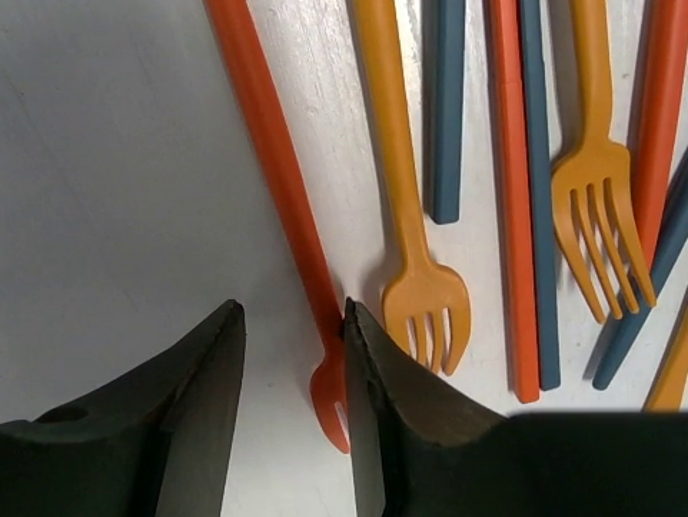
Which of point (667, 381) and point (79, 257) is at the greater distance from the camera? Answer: Point (667, 381), it's more distant.
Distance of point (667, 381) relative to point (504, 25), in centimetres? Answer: Around 13.6 cm, point to point.
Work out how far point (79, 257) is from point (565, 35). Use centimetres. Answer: Around 12.8 cm, point to point.
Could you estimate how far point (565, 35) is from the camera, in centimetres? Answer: 13.2 cm or so.
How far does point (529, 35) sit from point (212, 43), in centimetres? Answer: My estimate is 7.1 cm.
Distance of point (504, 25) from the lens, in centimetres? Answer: Point (504, 25) sits about 12.6 cm away.
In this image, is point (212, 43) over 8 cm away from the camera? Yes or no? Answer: yes
